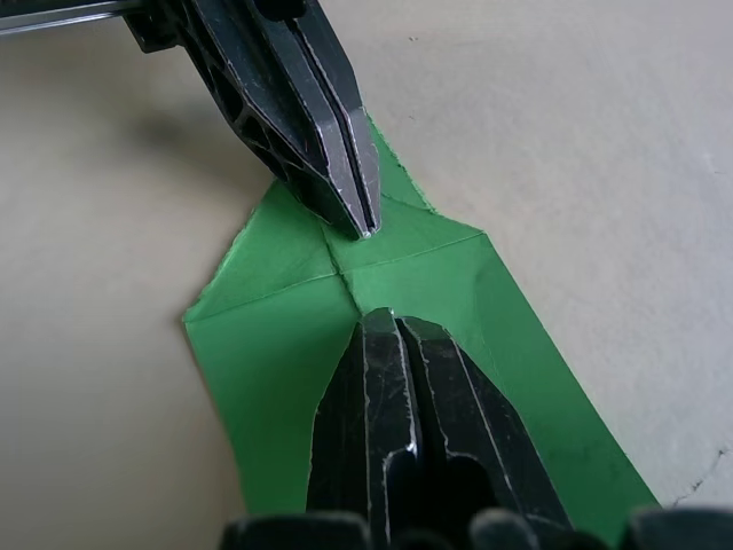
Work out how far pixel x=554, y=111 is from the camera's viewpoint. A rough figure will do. 14 centimetres
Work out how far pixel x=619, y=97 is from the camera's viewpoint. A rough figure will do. 15 centimetres
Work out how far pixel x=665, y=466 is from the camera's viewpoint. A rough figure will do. 9 centimetres
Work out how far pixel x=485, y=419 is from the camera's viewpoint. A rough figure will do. 6 centimetres
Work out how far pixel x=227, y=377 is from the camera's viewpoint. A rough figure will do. 9 centimetres
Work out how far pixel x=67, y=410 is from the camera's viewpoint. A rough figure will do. 9 centimetres
